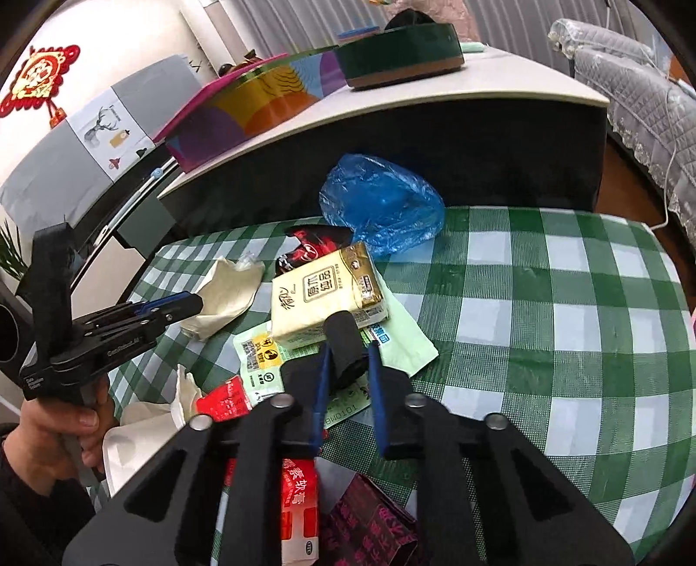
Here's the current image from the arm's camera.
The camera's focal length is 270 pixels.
- Do you think the point at x=247, y=171 or the point at x=399, y=419 is closer to the camera?
- The point at x=399, y=419.
- Taking 0.2 meters as the threshold, is the point at x=443, y=352 beyond it from the camera? True or false?
- False.
- The point at x=542, y=325 and the point at x=250, y=326: how much farther off is the second one, in metres?
- 0.091 meters.
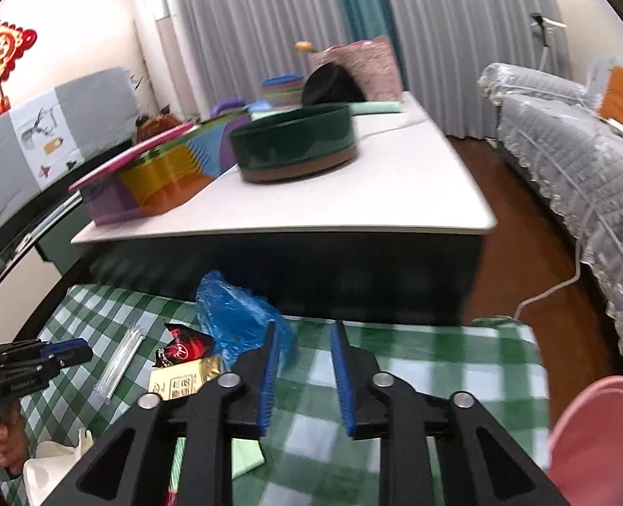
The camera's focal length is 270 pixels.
- Do you think the point at x=385, y=179 or the point at x=409, y=212 is closer to the camera?
- The point at x=409, y=212.
- Taking 2.2 meters as the threshold, is the point at x=171, y=56 beyond it from the camera? True or false?
- False.
- The point at x=195, y=225 and the point at x=278, y=181: how much farther off is the second one, in metres?
- 0.038 meters.
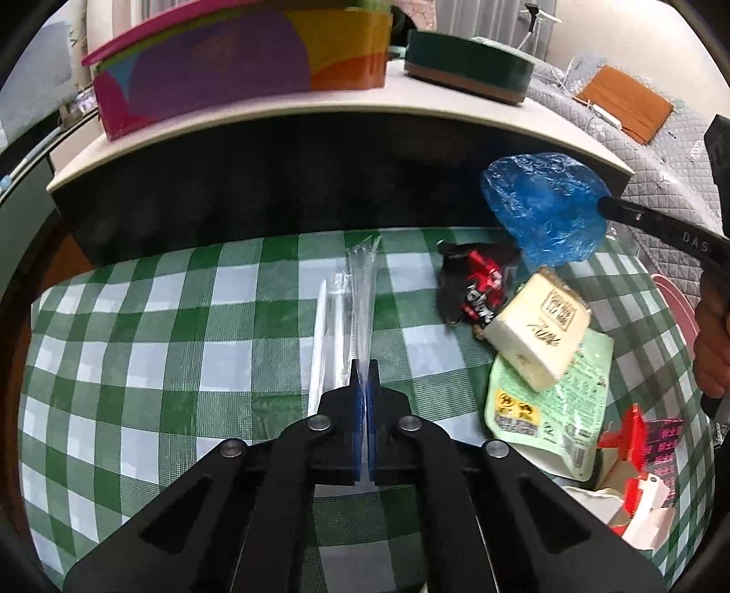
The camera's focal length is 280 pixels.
- Do you think the point at x=420, y=84 or the point at x=308, y=127 is closer to the camera?
- The point at x=308, y=127.
- Taking 0.1 meters as the threshold, is the point at x=339, y=232 beyond it from the camera? True or false?
- True.
- The point at x=218, y=397 and the point at x=385, y=318: how much farther off is the second one, in metres?
- 0.038 meters.
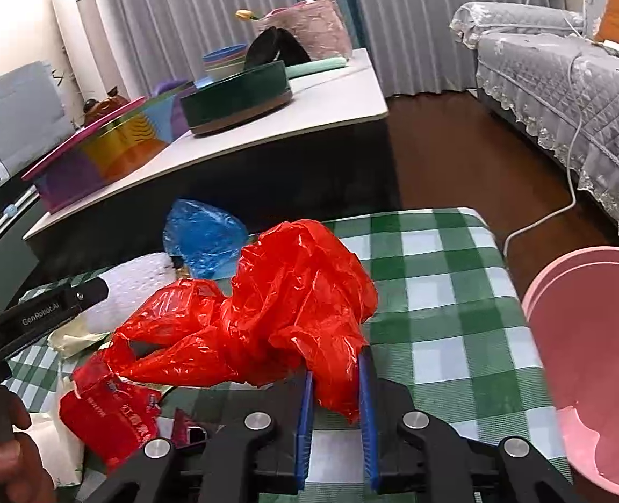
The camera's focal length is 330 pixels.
- Do you think the point at x=140, y=399 or the point at x=74, y=217 is closer to the camera?
- The point at x=140, y=399.
- Taking 0.28 meters as the threshold, is the point at x=98, y=448 beyond it from the camera? True or false?
- False.
- The point at x=481, y=301 and the point at x=547, y=94: how much farther off is the second one, in metres?
- 0.499 meters.
